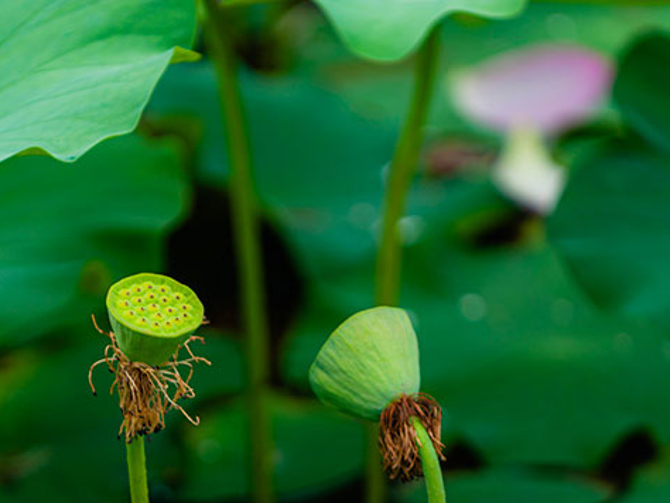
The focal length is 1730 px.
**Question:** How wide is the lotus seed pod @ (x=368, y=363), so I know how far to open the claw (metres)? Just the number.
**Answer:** 0.066

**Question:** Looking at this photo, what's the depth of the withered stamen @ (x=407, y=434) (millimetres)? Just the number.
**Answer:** 973

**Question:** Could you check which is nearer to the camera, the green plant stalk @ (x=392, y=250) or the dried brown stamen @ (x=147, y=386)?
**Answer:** dried brown stamen

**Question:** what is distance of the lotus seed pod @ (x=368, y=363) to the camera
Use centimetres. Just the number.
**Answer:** 96.3

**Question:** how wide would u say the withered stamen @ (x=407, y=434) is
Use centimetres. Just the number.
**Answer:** 3.6

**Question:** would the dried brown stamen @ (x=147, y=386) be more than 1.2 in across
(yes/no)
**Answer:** yes

